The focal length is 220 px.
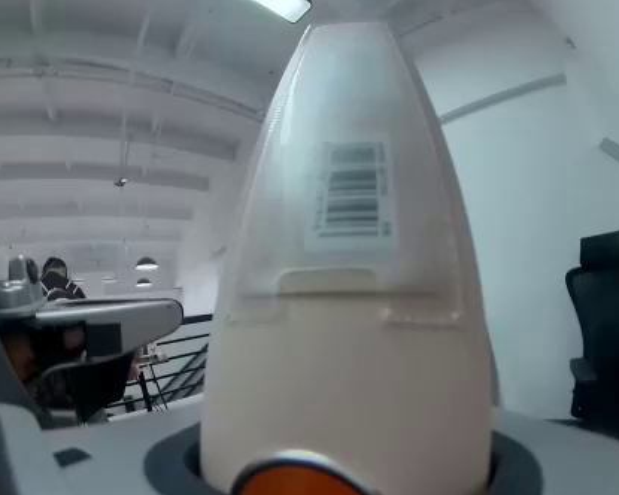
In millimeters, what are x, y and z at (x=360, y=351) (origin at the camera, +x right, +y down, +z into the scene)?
(13, 27, 54)

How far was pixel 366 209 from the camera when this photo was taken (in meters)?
0.074

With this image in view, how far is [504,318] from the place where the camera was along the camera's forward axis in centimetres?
101.4

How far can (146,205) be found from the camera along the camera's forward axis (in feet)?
16.186

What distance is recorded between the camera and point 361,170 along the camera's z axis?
82mm

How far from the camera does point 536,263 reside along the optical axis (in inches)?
36.35

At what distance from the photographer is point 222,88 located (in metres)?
2.452

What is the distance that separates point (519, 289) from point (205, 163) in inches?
201.58

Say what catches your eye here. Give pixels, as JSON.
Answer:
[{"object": "box", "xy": [351, 187]}]

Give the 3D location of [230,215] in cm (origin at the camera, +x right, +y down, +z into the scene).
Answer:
(-141.9, -59.3, 402.1)

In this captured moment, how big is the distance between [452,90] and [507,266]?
1.281m

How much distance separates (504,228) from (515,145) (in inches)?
21.52

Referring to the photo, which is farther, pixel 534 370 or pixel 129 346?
pixel 534 370

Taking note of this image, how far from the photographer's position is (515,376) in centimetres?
88.9

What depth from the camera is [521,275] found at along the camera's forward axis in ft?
3.211

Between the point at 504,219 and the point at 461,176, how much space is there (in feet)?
1.329

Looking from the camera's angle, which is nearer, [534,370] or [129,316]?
[129,316]

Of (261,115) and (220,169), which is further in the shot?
(220,169)
